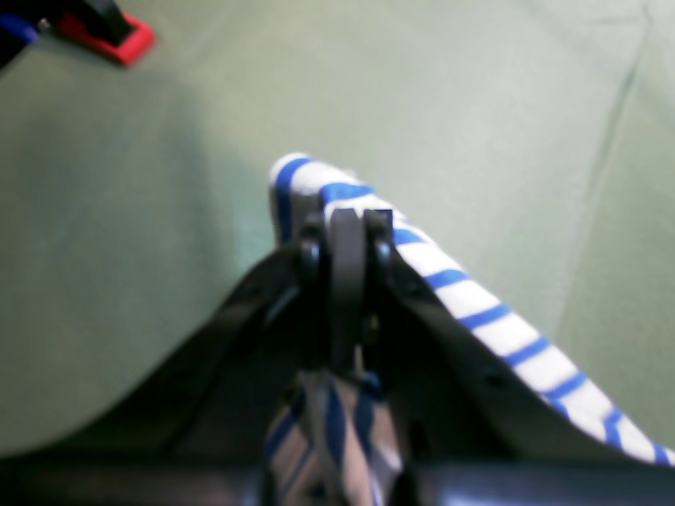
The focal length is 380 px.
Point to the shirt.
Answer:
(510, 330)

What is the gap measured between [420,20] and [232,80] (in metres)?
0.129

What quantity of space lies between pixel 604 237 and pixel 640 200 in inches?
1.27

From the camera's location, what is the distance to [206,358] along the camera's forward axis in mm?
66

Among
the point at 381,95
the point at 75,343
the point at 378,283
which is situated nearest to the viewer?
the point at 378,283

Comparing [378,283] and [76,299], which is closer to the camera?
[378,283]

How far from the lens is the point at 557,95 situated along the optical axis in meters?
0.228

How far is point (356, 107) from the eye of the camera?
0.732 feet

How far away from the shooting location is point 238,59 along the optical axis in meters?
0.237

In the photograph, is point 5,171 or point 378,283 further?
point 5,171

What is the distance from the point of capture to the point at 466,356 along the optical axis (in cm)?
6.8

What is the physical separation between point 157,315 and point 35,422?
0.212 ft

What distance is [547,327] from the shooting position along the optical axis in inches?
6.95

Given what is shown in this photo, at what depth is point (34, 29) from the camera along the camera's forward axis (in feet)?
0.970

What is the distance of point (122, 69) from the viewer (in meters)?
0.233

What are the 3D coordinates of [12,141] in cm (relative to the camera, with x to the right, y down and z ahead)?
(-18.3, -6.3, 21.2)

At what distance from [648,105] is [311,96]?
20.0 cm

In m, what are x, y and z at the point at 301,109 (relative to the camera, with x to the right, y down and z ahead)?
(-0.021, -0.083, 0.222)
